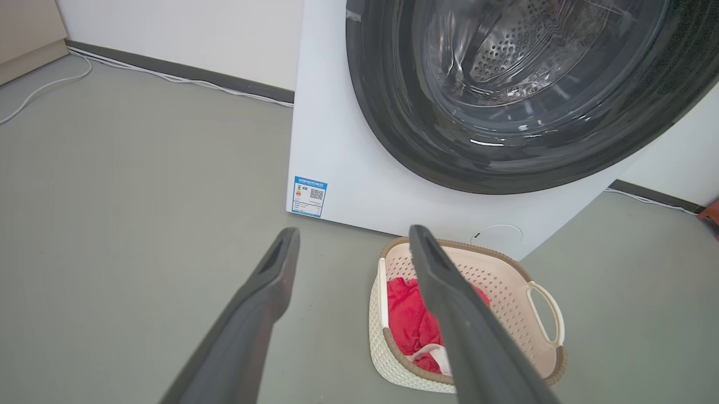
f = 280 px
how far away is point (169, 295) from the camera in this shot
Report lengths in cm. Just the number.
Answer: 47.9
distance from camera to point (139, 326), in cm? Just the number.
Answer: 43.7
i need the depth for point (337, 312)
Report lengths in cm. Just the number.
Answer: 53.4
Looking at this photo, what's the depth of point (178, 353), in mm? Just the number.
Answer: 425
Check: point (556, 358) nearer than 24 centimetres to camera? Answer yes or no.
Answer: No
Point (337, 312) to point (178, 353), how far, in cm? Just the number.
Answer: 26.8
